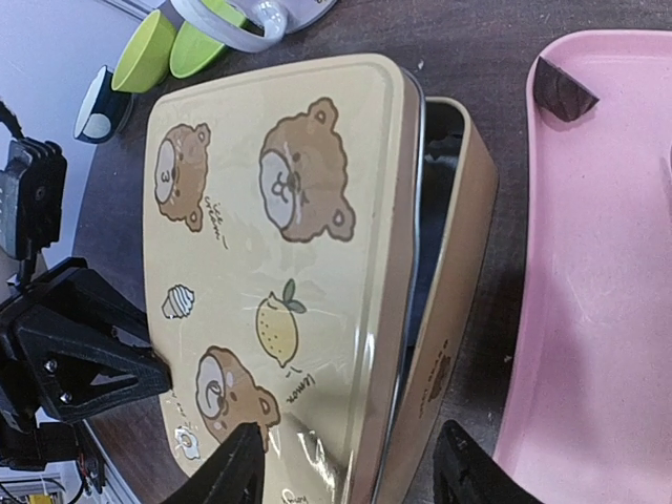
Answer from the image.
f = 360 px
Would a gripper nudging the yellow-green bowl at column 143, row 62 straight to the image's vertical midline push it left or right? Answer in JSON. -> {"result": "right"}
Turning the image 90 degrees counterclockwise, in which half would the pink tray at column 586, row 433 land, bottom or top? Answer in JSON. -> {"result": "top"}
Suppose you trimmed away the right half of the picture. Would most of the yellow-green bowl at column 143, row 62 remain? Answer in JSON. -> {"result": "yes"}
